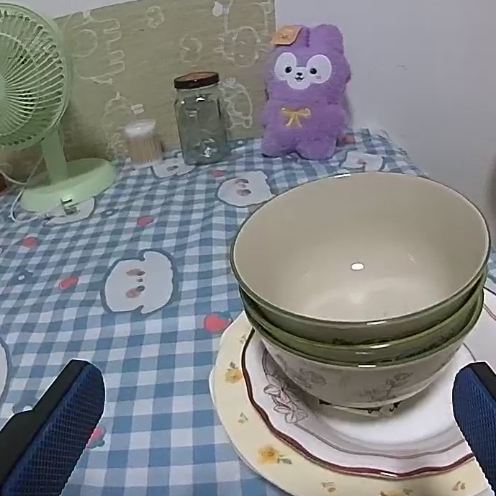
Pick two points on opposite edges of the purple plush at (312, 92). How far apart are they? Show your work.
Physical size ≈ 12.4 cm
Endpoints: (266, 92), (346, 92)
Size in pixels = 346 − 266 = 80 px
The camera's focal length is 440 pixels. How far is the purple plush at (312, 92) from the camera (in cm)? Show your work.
Depth = focal length × physical size ÷ size in pixels = 440 × 12.4 ÷ 80 = 68.2 cm
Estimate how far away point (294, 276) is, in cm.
24.7
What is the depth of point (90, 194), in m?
0.630
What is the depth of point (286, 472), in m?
0.196
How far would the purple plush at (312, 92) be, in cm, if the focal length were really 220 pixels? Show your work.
Depth = focal length × physical size ÷ size in pixels = 220 × 12.4 ÷ 80 = 34.1 cm
